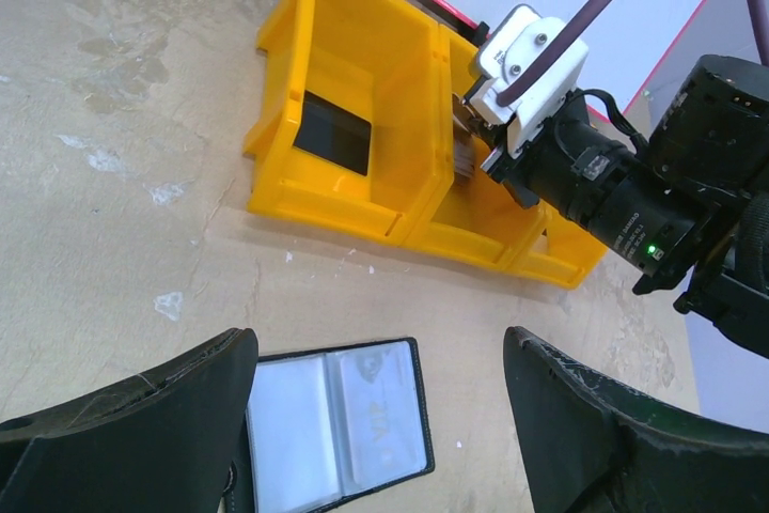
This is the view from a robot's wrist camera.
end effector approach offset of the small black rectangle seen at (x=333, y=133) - 24.4 cm
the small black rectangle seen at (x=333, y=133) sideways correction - 4.7 cm to the left
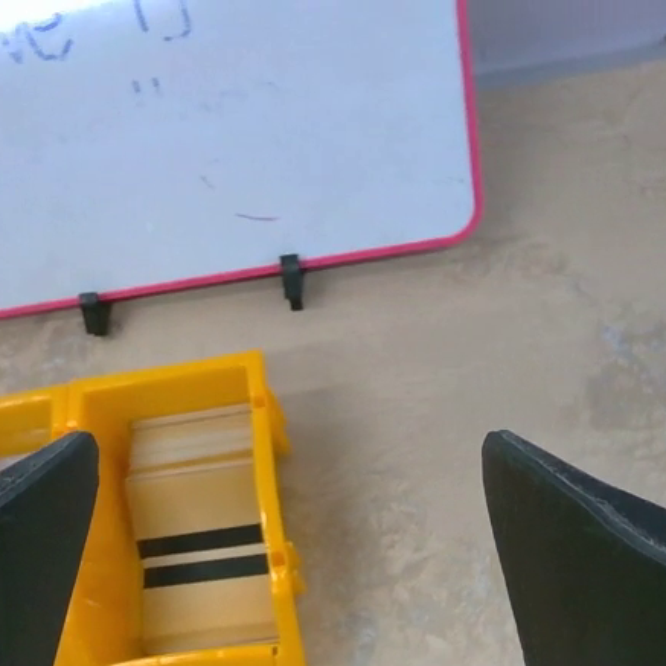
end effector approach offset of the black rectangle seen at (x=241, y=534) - 9.6 cm
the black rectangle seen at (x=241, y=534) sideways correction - 3.2 cm to the left
